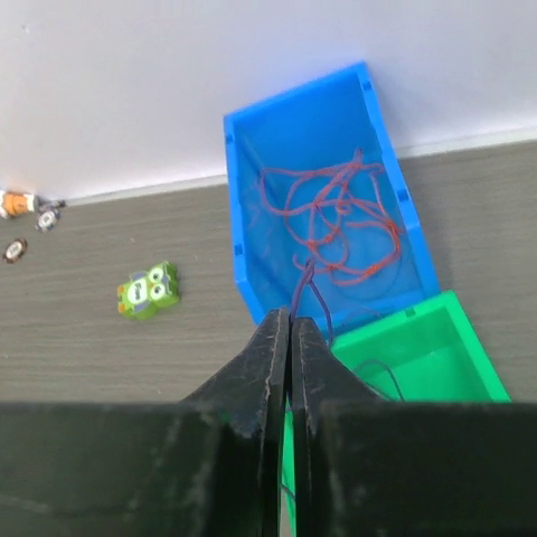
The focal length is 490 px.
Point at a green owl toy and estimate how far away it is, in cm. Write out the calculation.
Position in the image: (149, 291)
Endpoints: (118, 304), (177, 281)
Apparent size = sqrt((177 - 118)^2 + (304 - 281)^2) = 63 px
Real size ≈ 7.2 cm
Depth = focal length * real size / apparent size = 490 * 7.2 / 63 = 56.0 cm
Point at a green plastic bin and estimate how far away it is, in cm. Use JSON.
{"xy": [423, 341], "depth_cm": 39.3}
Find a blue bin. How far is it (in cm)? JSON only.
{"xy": [301, 131], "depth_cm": 50.8}
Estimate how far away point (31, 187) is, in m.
0.710
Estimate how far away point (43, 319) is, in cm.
60.6
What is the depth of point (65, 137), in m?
0.608
